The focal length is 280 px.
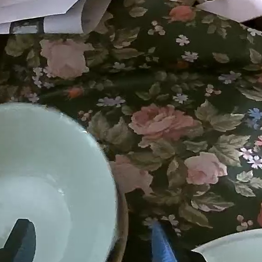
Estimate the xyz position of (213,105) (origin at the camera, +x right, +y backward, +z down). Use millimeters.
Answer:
(83, -277, -26)

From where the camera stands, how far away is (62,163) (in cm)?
16.9

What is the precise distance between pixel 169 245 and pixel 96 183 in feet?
0.221

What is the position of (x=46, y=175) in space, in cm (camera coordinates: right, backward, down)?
(-5.4, -17.5, 2.8)

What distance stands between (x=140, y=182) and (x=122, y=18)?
0.491ft

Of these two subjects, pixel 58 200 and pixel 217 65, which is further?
pixel 217 65

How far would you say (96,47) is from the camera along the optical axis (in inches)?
10.71

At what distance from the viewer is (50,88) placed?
325 millimetres

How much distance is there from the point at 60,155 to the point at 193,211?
109 mm

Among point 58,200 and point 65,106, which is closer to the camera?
point 58,200

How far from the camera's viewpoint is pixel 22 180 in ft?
0.574

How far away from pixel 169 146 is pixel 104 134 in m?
0.064

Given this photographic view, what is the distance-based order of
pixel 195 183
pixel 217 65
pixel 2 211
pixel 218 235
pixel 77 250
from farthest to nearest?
pixel 217 65 > pixel 195 183 > pixel 218 235 > pixel 2 211 > pixel 77 250

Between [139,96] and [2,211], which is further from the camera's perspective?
[139,96]

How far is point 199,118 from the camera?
267 mm

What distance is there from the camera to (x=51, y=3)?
0.210m

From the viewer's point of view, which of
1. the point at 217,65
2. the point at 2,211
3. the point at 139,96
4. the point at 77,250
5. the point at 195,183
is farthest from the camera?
the point at 139,96

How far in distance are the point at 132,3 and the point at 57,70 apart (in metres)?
0.113

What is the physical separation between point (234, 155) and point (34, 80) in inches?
9.35

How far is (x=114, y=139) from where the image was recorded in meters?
0.268

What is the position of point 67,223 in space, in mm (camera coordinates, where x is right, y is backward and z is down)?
(-37, -159, 55)

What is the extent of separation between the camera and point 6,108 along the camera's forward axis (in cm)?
16.9

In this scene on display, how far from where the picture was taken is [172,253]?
0.300 ft
